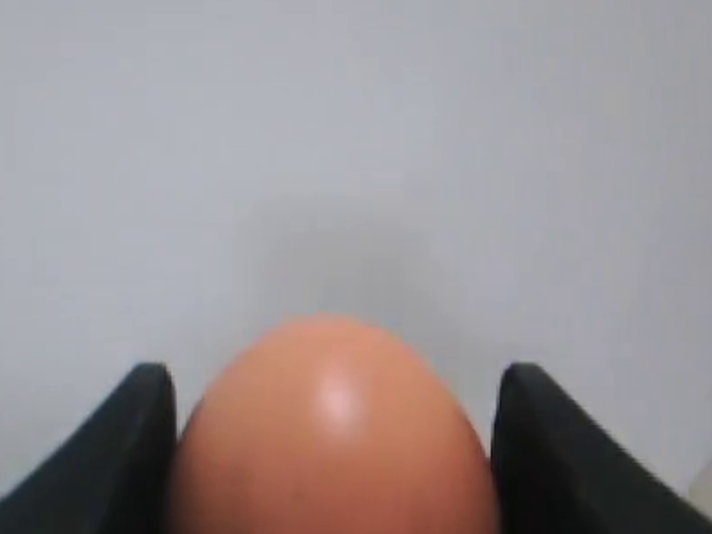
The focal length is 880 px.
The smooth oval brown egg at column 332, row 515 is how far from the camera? 9.7 cm
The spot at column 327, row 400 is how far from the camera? 10.2 cm
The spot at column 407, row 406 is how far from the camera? 10.5 cm
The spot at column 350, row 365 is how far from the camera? 10.6 cm
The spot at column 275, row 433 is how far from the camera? 10.1 cm
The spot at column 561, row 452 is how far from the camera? 9.6 cm
